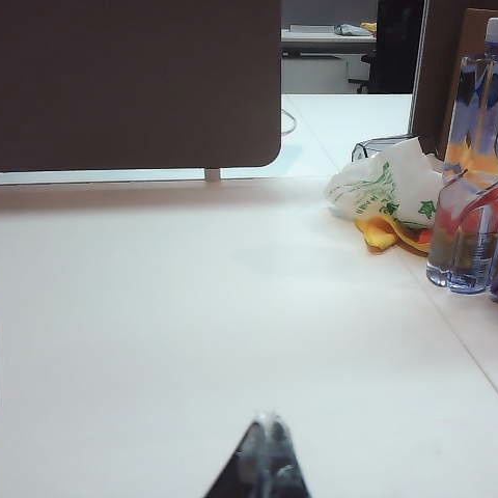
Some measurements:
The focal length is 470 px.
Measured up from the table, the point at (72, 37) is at 7.7 inches.
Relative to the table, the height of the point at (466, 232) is 2.5 inches.
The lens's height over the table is 9.5 inches.
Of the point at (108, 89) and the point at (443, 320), the point at (443, 320) is lower.
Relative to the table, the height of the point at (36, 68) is 6.3 inches.
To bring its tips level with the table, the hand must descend 6.4 inches.
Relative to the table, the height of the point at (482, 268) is 1.1 inches.
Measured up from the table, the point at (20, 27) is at 8.1 inches.
